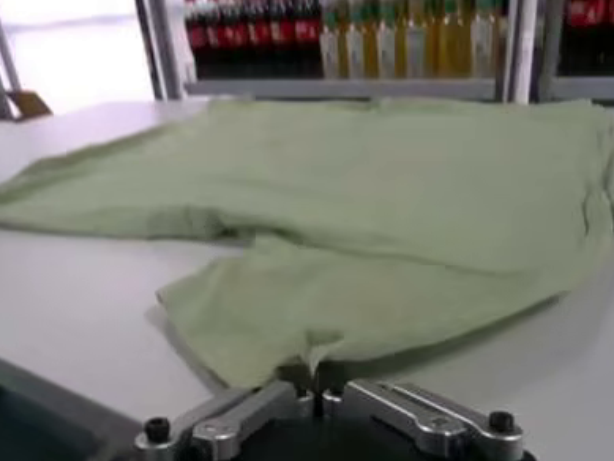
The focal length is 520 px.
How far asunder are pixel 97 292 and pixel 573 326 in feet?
0.873

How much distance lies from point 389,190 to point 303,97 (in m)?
0.999

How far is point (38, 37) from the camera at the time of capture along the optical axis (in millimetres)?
2641

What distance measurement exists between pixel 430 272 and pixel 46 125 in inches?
28.86

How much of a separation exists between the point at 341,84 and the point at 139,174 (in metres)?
0.844

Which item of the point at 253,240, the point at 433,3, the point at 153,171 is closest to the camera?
the point at 253,240

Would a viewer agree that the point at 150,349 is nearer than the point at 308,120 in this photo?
Yes

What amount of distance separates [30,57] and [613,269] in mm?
3077

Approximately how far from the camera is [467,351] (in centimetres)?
23.9

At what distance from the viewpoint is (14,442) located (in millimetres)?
1212

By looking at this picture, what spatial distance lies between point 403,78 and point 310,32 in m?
0.260

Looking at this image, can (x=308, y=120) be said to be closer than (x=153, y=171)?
No

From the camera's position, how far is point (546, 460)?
0.597ft

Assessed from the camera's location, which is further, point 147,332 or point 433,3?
point 433,3

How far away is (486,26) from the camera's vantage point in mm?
1085

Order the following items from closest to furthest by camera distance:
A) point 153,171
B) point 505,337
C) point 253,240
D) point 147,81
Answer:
point 505,337 < point 253,240 < point 153,171 < point 147,81

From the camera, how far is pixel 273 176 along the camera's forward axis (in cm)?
46.7

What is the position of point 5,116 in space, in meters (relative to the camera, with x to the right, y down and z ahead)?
(-1.728, -0.652, 2.948)

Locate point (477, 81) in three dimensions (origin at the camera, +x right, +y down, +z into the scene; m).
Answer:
(0.359, -0.312, 1.107)

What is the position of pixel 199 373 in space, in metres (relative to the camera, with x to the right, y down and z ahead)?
(-0.050, 0.067, 0.237)

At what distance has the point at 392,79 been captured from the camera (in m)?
1.222

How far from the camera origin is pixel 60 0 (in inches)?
97.15

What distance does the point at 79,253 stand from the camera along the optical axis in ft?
1.193
